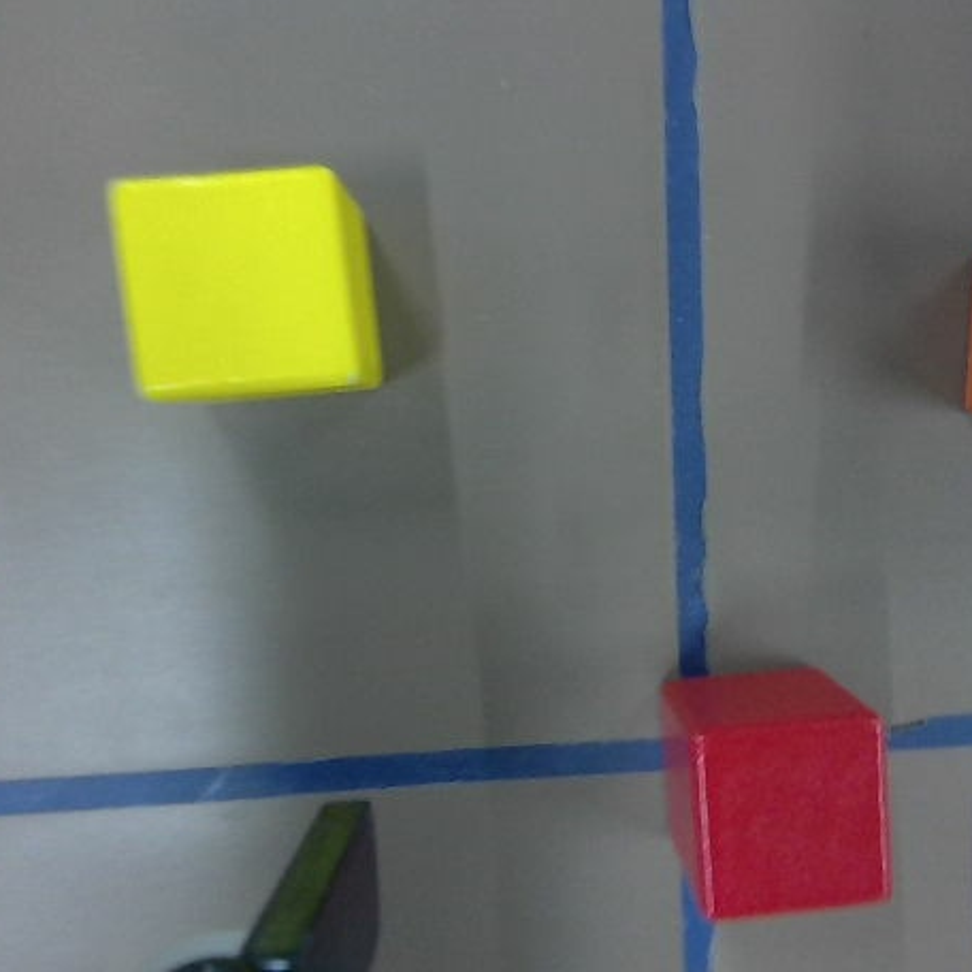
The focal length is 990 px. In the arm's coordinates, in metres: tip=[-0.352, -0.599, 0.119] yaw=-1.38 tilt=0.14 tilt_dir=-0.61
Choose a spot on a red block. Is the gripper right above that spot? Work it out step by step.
Red block: pixel (779, 802)
Going straight down, the gripper lands at: (594, 659)
Error right in the picture ≈ 0.041 m
Error up in the picture ≈ -0.026 m
Picture right, in the arm's axes = (cos(yaw), sin(yaw)) = (cos(-1.38), sin(-1.38)) = (0.190, -0.982)
Picture up, in the arm's axes = (-sin(yaw), cos(yaw)) = (0.982, 0.190)
Move = error right × picture right + error up × picture up = 0.041 × (0.190, -0.982) + (-0.026) × (0.982, 0.190) = (-0.018, -0.045) m
Target = tip + move = (-0.352, -0.599) + (-0.018, -0.045) = (-0.370, -0.644) m
Distance to move = √((-0.018)² + (-0.045)²) = 0.048 m
Lined up (within 0.02 m)? 0.048 ≥ 0.02, so no
